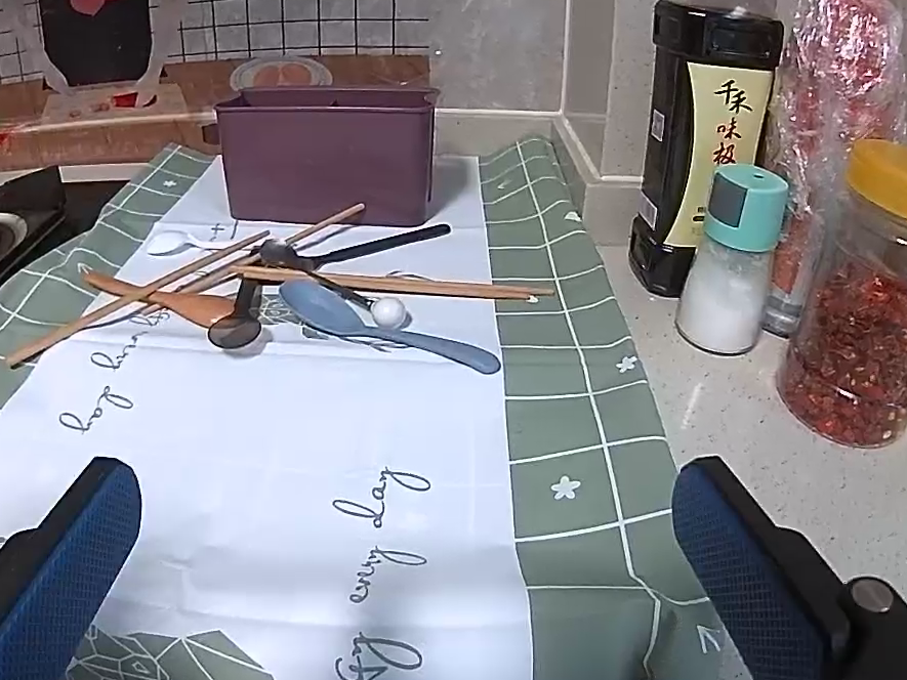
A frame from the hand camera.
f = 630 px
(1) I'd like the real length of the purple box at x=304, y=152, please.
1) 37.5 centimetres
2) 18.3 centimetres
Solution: 2
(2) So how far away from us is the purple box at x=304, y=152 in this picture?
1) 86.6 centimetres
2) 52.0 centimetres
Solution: 2
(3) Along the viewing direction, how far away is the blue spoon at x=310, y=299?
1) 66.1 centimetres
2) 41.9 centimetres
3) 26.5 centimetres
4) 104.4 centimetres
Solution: 2
